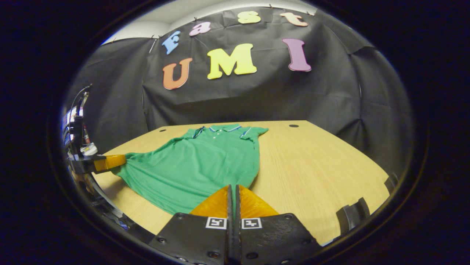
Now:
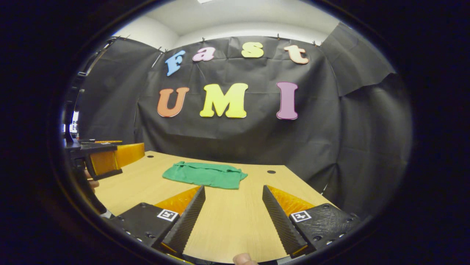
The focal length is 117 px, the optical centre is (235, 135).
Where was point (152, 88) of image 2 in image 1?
[154, 68]
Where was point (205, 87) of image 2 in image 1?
[209, 53]
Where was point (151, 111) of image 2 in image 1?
[158, 88]
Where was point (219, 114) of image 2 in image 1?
[228, 73]
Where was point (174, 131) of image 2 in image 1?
[185, 100]
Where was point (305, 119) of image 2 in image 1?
[319, 71]
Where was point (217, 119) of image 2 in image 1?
[227, 78]
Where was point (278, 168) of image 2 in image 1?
[300, 122]
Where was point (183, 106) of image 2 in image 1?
[189, 74]
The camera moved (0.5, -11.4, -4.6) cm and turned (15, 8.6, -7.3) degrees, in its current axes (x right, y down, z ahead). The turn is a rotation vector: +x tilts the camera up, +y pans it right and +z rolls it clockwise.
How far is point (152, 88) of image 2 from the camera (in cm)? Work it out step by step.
Match in image 1: (154, 68)
Lens distortion: too large to triangulate
Depth by eye ~ 85.6 cm
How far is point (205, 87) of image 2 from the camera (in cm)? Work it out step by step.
Match in image 1: (209, 53)
Lens distortion: too large to triangulate
Depth by eye ~ 84.9 cm
